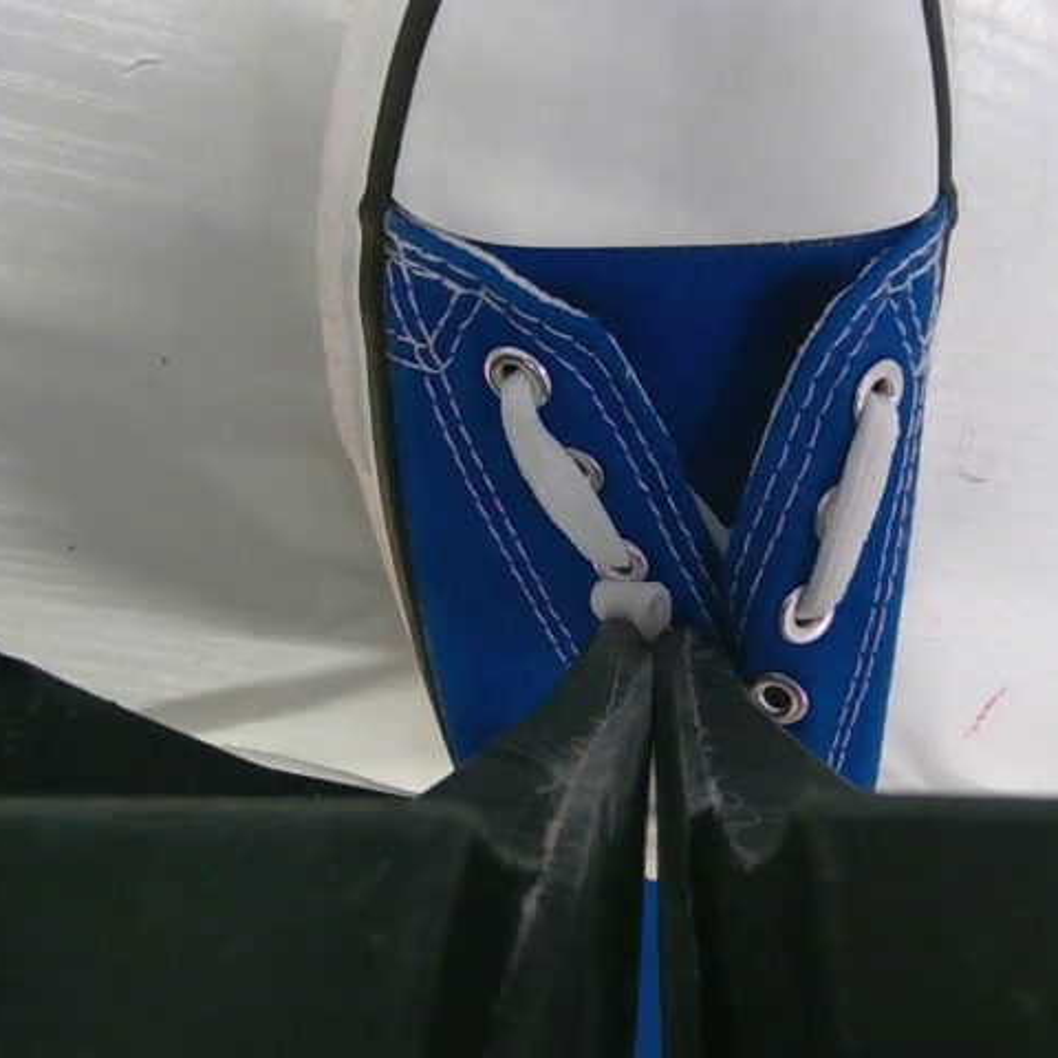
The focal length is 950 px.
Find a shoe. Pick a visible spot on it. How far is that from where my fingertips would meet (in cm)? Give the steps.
Where the fingertips would meet: at (653, 642), depth ~ 14.9 cm
Shoe: at (640, 192), depth ~ 11.1 cm
Ahead = object depth - fingertip depth = 11.1 - 14.9 = -3.8 cm
Right of the fingertips ~ -0.1 cm
Down from the fingertips ~ -5.7 cm
Distance = sqrt(ahead**2 + right**2 + down**2) = sqrt((-3.8)**2 + (-0.1)**2 + (-5.7)**2) = 6.9 cm
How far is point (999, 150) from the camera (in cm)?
15.7
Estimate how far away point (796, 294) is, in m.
0.118
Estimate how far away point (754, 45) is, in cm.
10.3
